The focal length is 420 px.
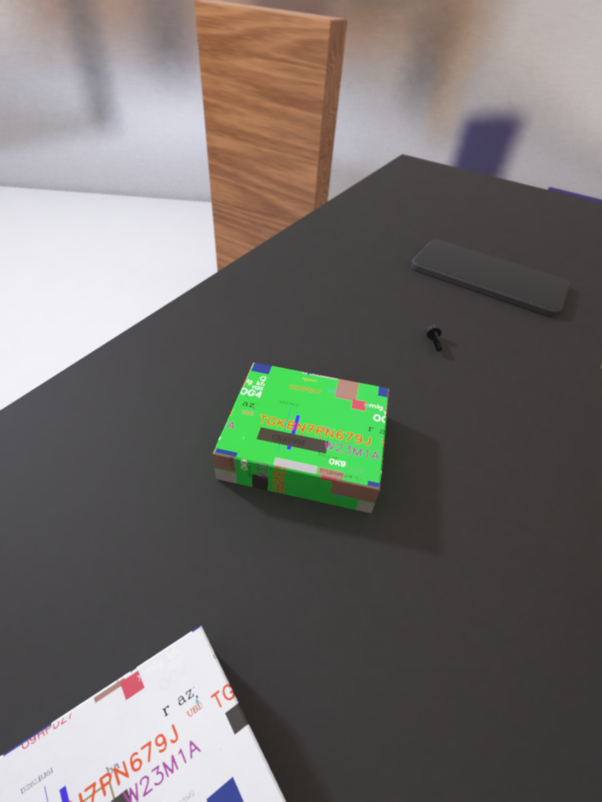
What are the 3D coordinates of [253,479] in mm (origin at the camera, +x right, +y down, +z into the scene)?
(-26, 43, 231)

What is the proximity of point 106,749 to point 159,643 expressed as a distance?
0.156ft

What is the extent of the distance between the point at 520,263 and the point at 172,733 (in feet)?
1.601

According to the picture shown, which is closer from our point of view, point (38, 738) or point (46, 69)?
point (38, 738)

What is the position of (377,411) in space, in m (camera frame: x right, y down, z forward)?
(0.045, 0.006, 0.249)

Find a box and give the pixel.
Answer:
(306, 437)

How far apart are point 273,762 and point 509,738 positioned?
3.69 inches

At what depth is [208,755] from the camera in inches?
5.31

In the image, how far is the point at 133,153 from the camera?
229.5 centimetres

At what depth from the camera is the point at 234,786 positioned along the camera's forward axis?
130mm

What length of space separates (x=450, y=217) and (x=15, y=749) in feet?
1.913

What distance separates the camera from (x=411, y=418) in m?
0.282

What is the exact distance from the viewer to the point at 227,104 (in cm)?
140.4

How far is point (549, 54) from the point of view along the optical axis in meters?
1.957

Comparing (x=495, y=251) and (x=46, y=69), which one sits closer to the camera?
(x=495, y=251)

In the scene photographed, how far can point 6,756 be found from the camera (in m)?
0.131

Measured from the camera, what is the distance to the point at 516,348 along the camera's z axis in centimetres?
34.3

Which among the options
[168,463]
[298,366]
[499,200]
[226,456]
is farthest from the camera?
[499,200]
